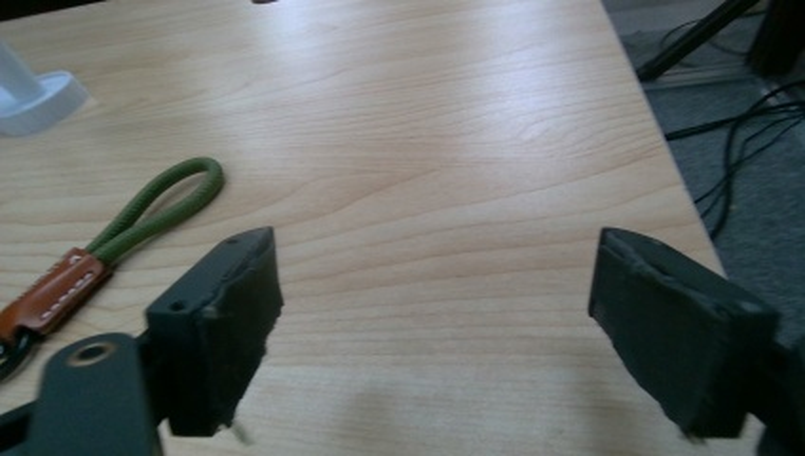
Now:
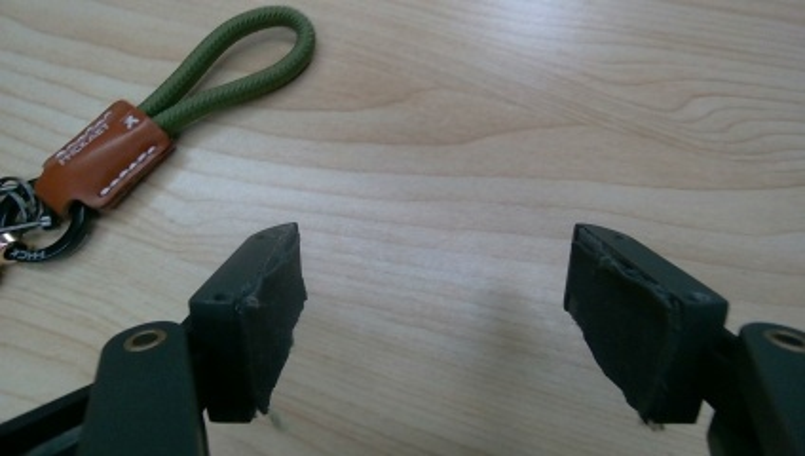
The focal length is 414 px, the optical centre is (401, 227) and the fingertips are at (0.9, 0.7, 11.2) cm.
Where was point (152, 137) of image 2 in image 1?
[90, 267]
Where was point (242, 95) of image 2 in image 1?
[164, 223]
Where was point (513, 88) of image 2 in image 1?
[377, 162]
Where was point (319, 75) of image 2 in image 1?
[227, 196]
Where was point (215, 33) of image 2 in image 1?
[146, 187]
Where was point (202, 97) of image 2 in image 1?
[131, 230]
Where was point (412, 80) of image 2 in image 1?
[297, 179]
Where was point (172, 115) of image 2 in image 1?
[108, 248]
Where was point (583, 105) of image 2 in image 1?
[436, 156]
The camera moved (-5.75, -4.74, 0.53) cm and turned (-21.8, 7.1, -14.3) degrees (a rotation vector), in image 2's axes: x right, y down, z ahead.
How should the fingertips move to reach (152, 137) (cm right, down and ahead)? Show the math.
Same point in image 1: (90, 267)
Lens distortion: small
With the camera's turn undone = (90, 267) rotated by (21.8, -7.1, 14.3) degrees = (-8, -1)
Disparity in x = -8 - 152 = -160 px
Pixels from centre = -8 - 401 = -409 px
Depth = (focal length · move right - pixels from centre · move ahead) / disparity = (414 · (-5.75) - (-409) · 0.53) / (-160) = (-2380.5 - (-216.77)) / (-160) = -2163.73 / (-160) = 13.5 cm
Right of the camera = (x - centre x) · depth / focal length = (152 - 401) · 13.5 / 414 = -8.1 cm
Down from the camera = (y - centre y) · depth / focal length = (137 - 227) · 13.5 / 414 = -2.9 cm
Offset = (right, down, depth) - fingertips = (-8.1, -2.9, 13.5) - (0.9, 0.7, 11.2) = (-9.0, -3.6, 2.3) cm
Is that point where the fingertips would close? no
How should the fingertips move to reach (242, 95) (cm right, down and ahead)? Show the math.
Same point in image 1: (164, 223)
Lens distortion: small
With the camera's turn undone = (164, 223) rotated by (21.8, -7.1, 14.3) degrees = (89, -32)
Disparity in x = 89 - 242 = -153 px
Pixels from centre = 89 - 401 = -312 px
Depth = (focal length · move right - pixels from centre · move ahead) / disparity = (414 · (-5.75) - (-312) · 0.53) / (-153) = (-2380.5 - (-165.36)) / (-153) = -2215.14 / (-153) = 14.5 cm
Right of the camera = (x - centre x) · depth / focal length = (242 - 401) · 14.5 / 414 = -5.6 cm
Down from the camera = (y - centre y) · depth / focal length = (95 - 227) · 14.5 / 414 = -4.6 cm
Offset = (right, down, depth) - fingertips = (-5.6, -4.6, 14.5) - (0.9, 0.7, 11.2) = (-6.5, -5.3, 3.3) cm
Is that point where the fingertips would close? no
